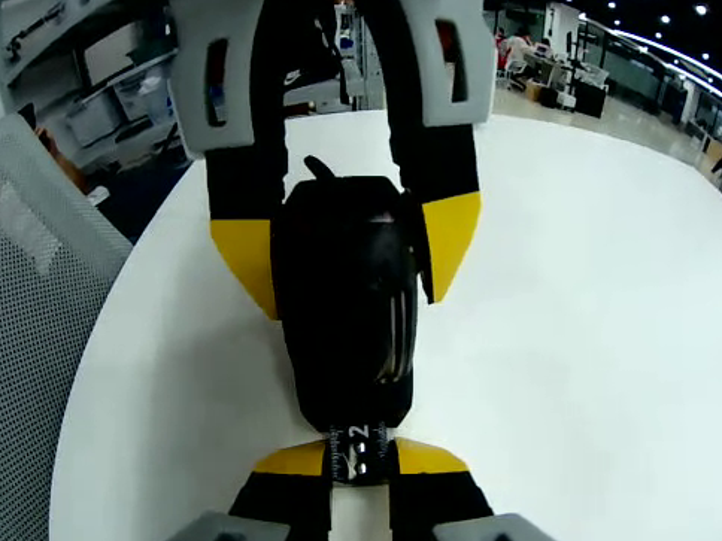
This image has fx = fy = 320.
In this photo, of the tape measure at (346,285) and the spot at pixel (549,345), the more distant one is the spot at pixel (549,345).
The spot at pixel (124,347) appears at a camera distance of 158 millimeters.
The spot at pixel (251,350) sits 157 millimeters from the camera.
